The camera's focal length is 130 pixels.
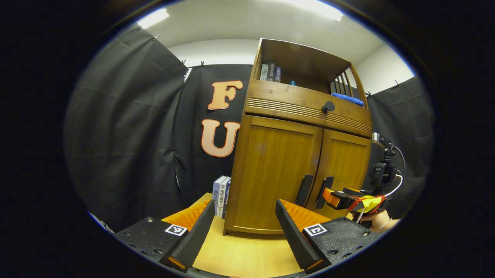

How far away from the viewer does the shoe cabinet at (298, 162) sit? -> 14.8 in
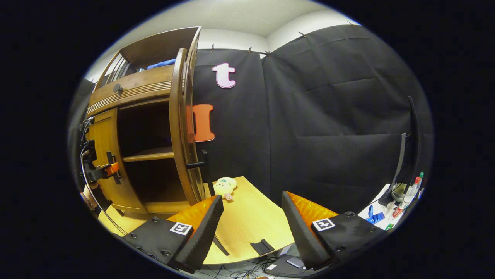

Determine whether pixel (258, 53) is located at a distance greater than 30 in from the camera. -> Yes
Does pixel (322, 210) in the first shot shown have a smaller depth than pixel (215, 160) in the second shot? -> Yes
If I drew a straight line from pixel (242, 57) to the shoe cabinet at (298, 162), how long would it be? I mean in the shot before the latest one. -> 47.9 in
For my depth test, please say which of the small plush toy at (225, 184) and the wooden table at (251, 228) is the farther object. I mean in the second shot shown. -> The small plush toy
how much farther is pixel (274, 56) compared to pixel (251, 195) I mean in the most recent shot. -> 8.0 in
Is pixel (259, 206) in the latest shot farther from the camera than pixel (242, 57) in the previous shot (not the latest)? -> No
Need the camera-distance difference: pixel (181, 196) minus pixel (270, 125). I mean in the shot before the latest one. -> 22.6 in
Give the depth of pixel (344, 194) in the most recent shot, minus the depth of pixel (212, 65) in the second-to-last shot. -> -19.5 in
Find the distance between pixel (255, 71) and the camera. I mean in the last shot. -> 40.4 in
